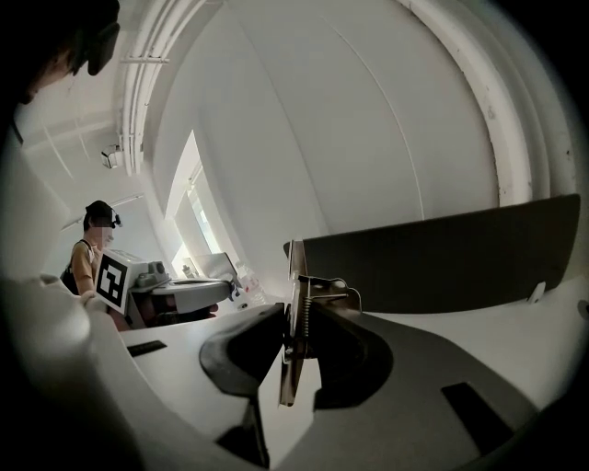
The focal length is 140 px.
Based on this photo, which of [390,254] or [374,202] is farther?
[374,202]

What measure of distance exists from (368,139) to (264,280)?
29.53 inches

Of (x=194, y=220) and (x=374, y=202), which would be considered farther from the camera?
(x=194, y=220)

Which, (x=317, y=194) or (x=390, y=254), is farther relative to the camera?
(x=317, y=194)

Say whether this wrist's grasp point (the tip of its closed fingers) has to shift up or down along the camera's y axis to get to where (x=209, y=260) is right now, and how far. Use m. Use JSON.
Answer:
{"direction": "down", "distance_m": 0.138}

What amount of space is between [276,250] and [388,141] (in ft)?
1.772

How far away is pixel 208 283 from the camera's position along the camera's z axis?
163 millimetres

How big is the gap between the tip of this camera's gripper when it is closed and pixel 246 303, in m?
0.633

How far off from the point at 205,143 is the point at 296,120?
566 millimetres

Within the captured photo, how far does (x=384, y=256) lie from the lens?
0.260 meters

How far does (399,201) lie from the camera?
0.997 ft

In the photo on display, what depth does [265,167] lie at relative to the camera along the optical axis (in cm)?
47.4

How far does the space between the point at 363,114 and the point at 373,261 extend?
36.3 cm

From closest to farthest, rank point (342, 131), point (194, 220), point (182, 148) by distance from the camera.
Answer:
1. point (342, 131)
2. point (182, 148)
3. point (194, 220)

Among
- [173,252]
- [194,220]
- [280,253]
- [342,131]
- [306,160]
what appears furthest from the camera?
[173,252]

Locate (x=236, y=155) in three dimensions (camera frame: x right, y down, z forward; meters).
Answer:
(-0.255, -0.337, 0.516)

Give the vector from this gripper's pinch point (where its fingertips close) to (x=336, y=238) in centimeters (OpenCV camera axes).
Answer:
(9.6, -4.3, 19.9)

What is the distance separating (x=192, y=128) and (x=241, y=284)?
95.6 cm

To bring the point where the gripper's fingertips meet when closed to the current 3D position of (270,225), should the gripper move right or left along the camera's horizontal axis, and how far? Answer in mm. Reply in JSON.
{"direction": "left", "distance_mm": 103}

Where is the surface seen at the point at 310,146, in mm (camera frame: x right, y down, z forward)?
(40, -259, 369)

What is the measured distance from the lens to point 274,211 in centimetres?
52.4

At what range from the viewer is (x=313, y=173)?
398mm

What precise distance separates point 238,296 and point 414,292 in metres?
0.751

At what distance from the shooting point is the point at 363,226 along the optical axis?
1.244ft

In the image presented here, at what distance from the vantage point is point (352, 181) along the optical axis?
1.149 ft

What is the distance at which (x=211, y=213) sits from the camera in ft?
3.581

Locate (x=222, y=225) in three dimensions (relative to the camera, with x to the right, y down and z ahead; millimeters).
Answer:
(-612, -69, 1055)
